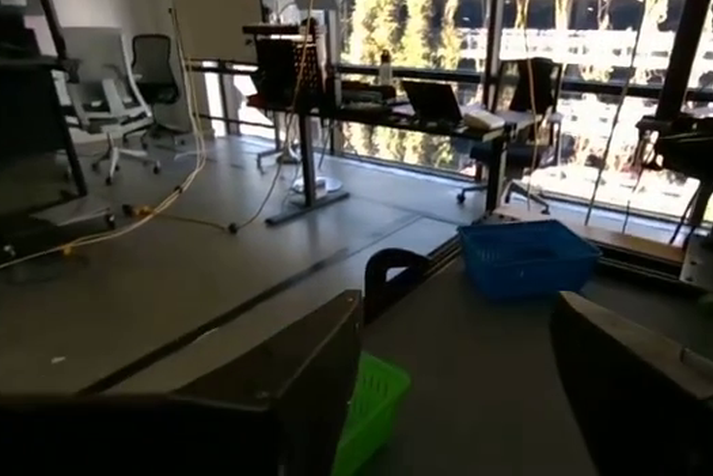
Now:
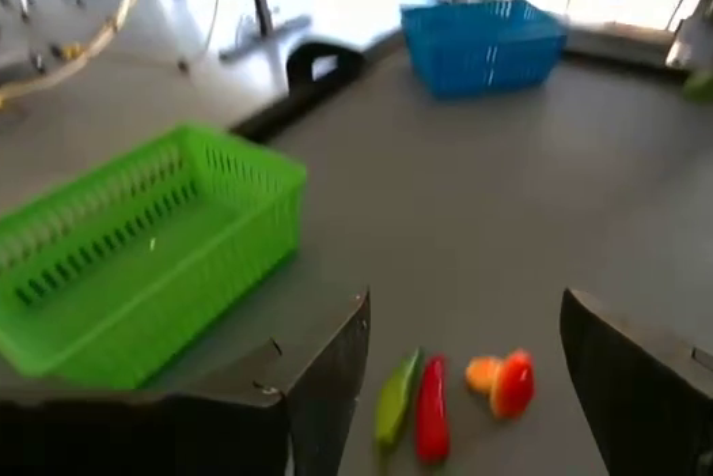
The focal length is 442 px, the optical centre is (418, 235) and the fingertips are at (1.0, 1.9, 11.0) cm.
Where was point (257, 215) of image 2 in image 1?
[371, 420]
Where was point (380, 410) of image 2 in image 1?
out of view
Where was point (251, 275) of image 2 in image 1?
[356, 465]
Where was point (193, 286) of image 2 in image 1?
out of view
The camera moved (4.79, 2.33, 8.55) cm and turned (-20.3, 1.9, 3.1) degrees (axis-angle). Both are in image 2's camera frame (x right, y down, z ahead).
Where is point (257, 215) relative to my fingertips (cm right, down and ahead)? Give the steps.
Match in image 1: (371, 420)
Lens distortion: small
Without the rotation = (371, 420) rotated by (20.3, -1.9, -3.1) degrees = (366, 256)
Parallax in x = 366 - 257 = 109 px
Pixels from centre = 366 - 418 = -52 px
Depth = (focal length · move right - pixels from centre · move ahead) / parallax = (442 · 4.79 - (-52) · 8.55) / 109 = (2117.18 - (-444.6)) / 109 = 2561.78 / 109 = 23.5 cm
Right of the camera = (x - centre x) · depth / focal length = (257 - 418) · 23.5 / 442 = -8.6 cm
Down from the camera = (y - centre y) · depth / focal length = (215 - 235) · 23.5 / 442 = -1.1 cm
From the fingertips = (right, down, depth) - fingertips = (-8.6, -1.1, 23.5) - (1.0, 1.9, 11.0) = (-9.6, -3.0, 12.5) cm
Is that point where the fingertips would close? no
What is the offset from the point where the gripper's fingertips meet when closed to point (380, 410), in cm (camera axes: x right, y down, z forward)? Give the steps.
Match in image 1: out of view, so can't triangulate
Depth ≈ 20.1 cm
Right of the camera = (x - centre x) · depth / focal length = (380 - 418) · 20.1 / 442 = -1.7 cm
Down from the camera = (y - centre y) · depth / focal length = (410 - 235) · 20.1 / 442 = 8.0 cm
From the fingertips = (right, down, depth) - fingertips = (-1.7, 8.0, 20.1) - (1.0, 1.9, 11.0) = (-2.7, 6.1, 9.1) cm
Is that point where the fingertips would close? no
